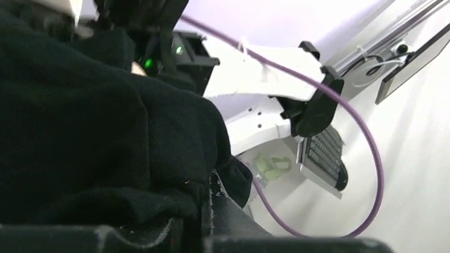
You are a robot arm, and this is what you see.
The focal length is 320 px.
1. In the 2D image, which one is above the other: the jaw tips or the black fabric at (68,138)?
The black fabric at (68,138)
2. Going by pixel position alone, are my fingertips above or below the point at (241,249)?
Above
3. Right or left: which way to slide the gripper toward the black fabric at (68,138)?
Left!
